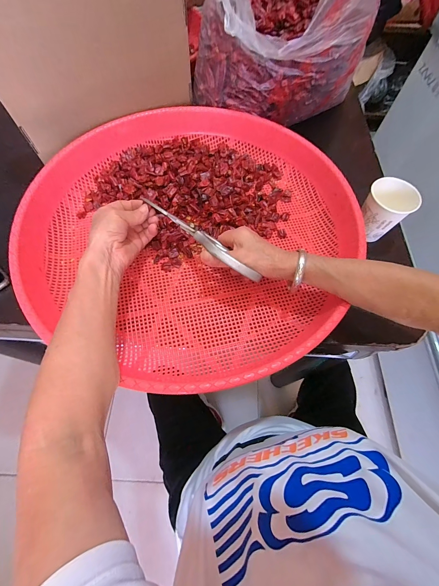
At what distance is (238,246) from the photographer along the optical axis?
346 millimetres

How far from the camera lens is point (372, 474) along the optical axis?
21.5cm

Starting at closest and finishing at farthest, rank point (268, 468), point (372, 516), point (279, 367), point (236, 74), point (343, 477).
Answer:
point (372, 516), point (343, 477), point (268, 468), point (279, 367), point (236, 74)

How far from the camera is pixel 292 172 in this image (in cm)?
49.1

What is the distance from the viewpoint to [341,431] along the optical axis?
0.277 m

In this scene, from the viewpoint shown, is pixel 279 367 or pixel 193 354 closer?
pixel 279 367

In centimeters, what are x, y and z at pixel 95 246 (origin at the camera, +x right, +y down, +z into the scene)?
(-15.2, -5.7, 30.8)

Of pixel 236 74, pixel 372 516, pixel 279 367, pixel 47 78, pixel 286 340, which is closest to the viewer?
pixel 372 516

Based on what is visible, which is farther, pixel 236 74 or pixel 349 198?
pixel 236 74

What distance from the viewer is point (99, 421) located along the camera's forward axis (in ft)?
0.790

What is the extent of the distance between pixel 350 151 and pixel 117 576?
2.512ft

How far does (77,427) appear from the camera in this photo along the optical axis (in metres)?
0.225

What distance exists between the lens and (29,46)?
355 mm

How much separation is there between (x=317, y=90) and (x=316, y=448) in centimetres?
57.8

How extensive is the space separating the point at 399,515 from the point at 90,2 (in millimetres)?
675

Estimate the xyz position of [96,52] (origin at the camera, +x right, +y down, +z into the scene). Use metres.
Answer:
(-0.196, -0.384, 0.400)

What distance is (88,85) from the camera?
428 millimetres

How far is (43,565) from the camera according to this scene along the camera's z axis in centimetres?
15.7

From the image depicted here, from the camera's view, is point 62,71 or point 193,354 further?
point 62,71

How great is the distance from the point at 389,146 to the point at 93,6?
1205mm

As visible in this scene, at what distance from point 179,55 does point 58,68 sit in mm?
201

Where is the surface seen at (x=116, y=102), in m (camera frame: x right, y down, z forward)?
(-0.193, -0.355, 0.469)

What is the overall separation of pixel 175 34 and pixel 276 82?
184mm
